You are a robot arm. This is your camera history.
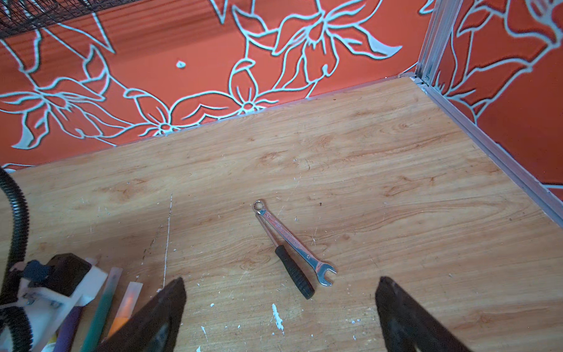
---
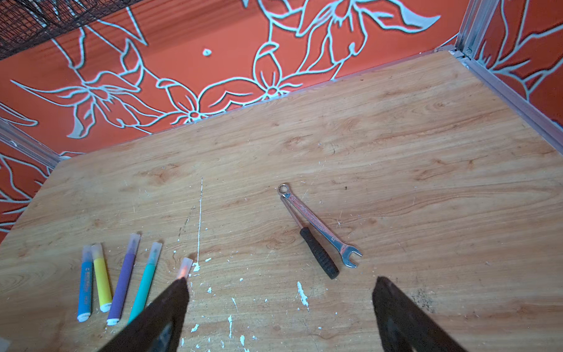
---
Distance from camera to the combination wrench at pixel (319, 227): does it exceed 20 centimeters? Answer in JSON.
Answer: {"result": true}
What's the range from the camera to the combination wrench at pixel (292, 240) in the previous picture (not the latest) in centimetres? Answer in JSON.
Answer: {"result_cm": 31.7}
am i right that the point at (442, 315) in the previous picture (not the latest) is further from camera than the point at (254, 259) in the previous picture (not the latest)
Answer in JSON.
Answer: {"result": false}
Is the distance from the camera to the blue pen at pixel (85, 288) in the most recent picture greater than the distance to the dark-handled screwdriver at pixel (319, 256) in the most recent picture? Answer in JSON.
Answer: {"result": true}
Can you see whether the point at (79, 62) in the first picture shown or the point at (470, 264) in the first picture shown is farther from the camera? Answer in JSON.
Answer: {"result": "point at (79, 62) in the first picture shown"}
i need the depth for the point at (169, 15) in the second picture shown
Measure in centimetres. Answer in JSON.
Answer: {"result_cm": 41.4}
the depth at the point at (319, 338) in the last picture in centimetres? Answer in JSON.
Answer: {"result_cm": 25.0}
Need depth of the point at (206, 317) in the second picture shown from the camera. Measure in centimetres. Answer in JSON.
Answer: {"result_cm": 29.6}
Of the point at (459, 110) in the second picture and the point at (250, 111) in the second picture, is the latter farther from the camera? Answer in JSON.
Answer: {"result": true}
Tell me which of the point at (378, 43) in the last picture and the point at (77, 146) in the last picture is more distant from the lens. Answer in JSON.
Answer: {"result": "point at (77, 146) in the last picture"}
